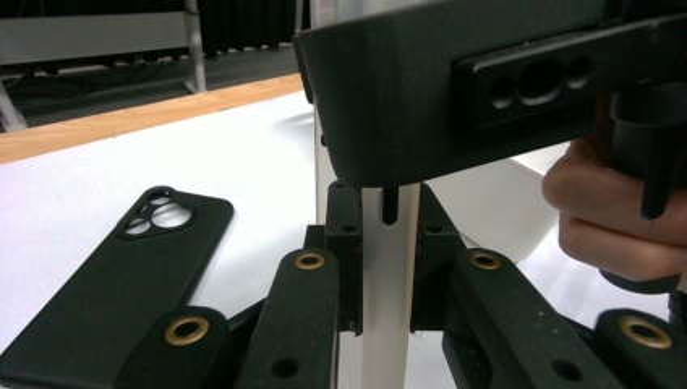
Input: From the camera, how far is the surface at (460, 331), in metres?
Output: Roughly 0.074 metres
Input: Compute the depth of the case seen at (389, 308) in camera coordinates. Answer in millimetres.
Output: Roughly 82 millimetres
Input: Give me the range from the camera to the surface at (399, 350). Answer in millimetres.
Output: Roughly 87 millimetres
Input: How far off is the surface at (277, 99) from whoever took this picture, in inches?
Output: Roughly 19.6 inches
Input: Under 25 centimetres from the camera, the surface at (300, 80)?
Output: No
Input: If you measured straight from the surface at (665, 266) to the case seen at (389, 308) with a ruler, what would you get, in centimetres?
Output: Roughly 9.1 centimetres
